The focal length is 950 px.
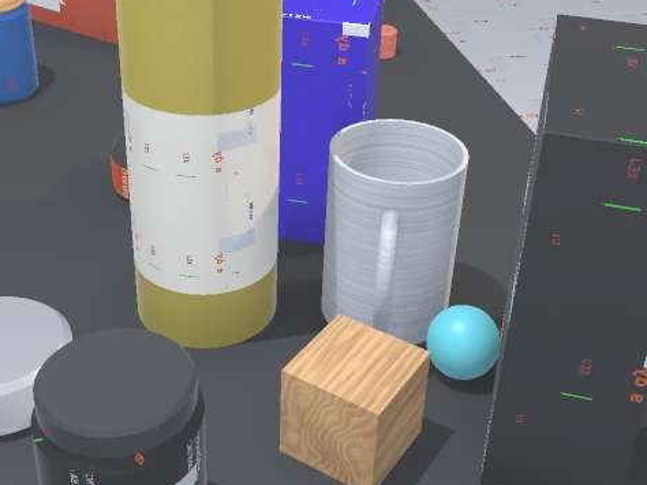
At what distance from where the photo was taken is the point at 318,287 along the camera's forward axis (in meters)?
0.629

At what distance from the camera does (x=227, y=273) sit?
1.792 feet

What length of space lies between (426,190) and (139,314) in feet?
0.653

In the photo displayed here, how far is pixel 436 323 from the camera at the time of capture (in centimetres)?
54.8

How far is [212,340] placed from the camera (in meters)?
0.570

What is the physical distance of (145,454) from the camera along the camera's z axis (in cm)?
39.1

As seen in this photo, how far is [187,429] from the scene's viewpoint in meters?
0.405

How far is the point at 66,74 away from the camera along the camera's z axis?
2.942 ft

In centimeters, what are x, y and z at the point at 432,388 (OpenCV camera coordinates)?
(6.3, 8.4, 55.2)

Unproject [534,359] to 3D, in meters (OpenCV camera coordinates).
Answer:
(0.098, 0.054, 0.443)

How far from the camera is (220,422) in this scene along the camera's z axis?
52.2cm

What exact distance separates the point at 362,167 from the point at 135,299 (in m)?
0.168

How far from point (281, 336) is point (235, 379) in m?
0.047

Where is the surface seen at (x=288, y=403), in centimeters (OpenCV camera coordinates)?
(-1.8, 8.2, 48.5)

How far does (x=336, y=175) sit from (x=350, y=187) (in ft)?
0.044

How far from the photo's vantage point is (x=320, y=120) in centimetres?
61.9
